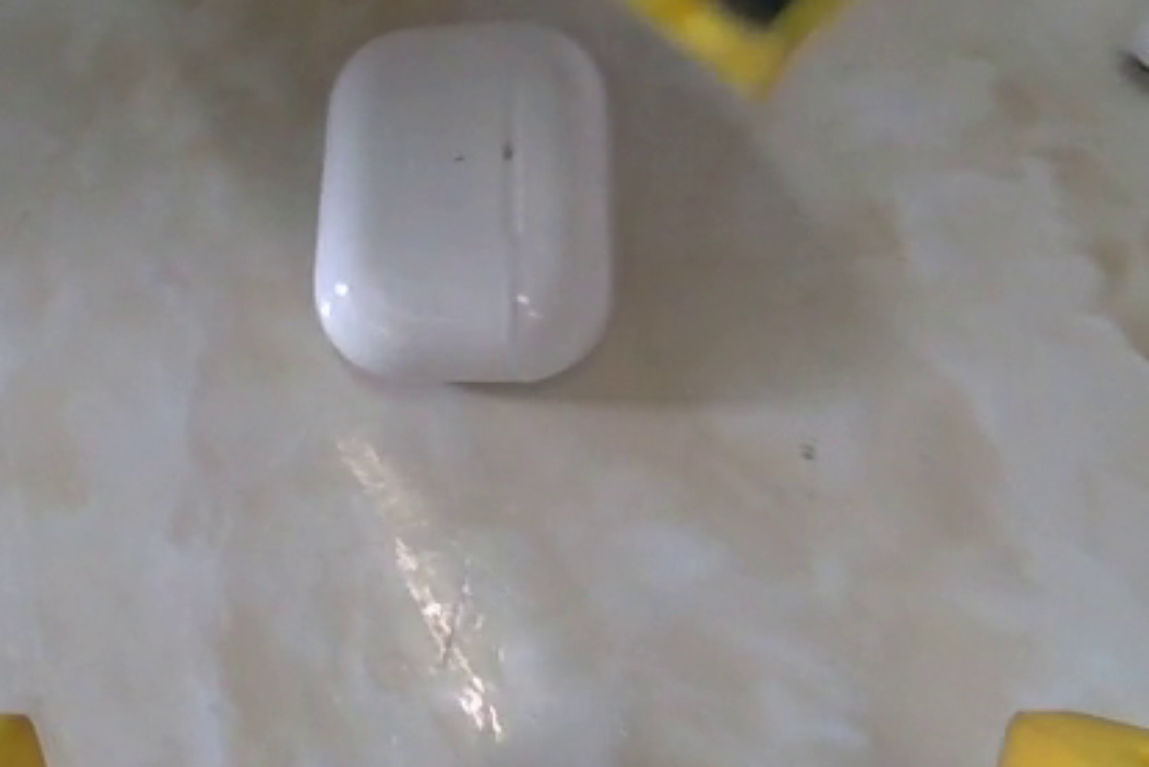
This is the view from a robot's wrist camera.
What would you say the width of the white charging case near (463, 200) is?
44 mm
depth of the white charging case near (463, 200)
161 mm
